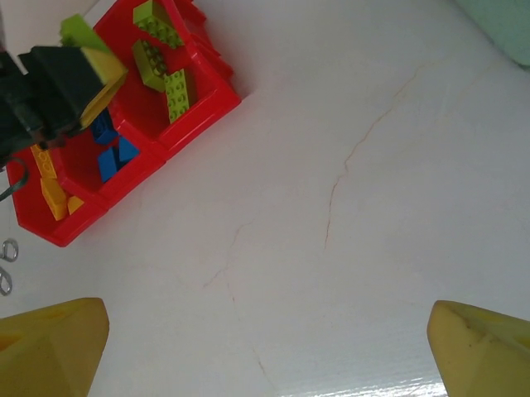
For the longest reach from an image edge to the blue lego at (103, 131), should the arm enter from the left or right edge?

right

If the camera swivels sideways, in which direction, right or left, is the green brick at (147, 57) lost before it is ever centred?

right

